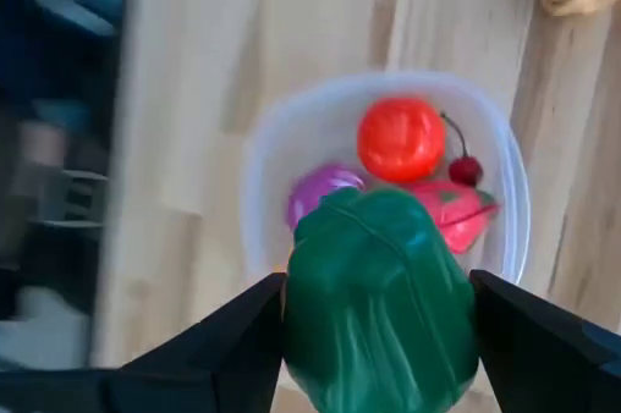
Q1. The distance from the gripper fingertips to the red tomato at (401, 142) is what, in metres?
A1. About 0.136 meters straight-line.

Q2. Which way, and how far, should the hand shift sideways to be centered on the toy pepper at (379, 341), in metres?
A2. I'd say 0.003 meters left.

